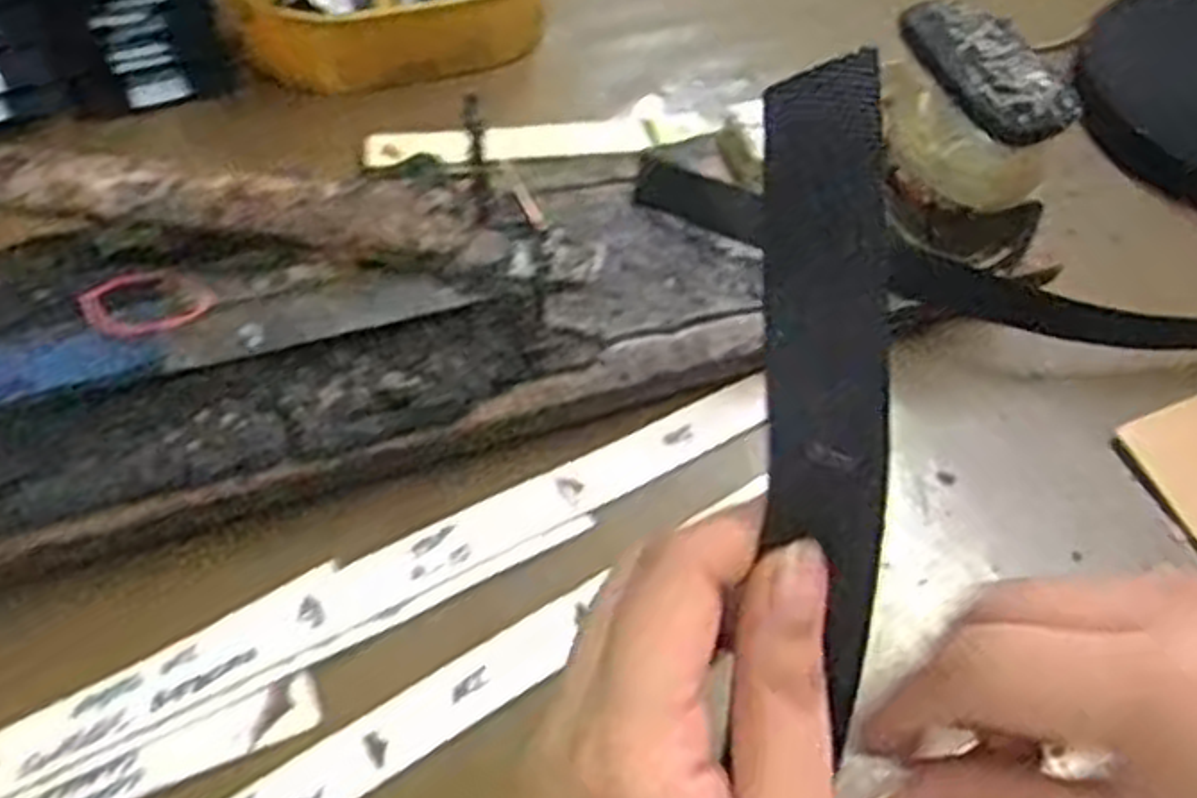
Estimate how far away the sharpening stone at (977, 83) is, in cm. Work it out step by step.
Opposite edges: (926, 0), (1053, 137)
Real size ≈ 9.1 cm
Apparent size = √((1053 - 926)² + (137 - 0)²) = 187 px
Focal length ≈ 1150 px
Depth = focal length × real size / apparent size = 1150 × 9.1 / 187 = 56.0 cm
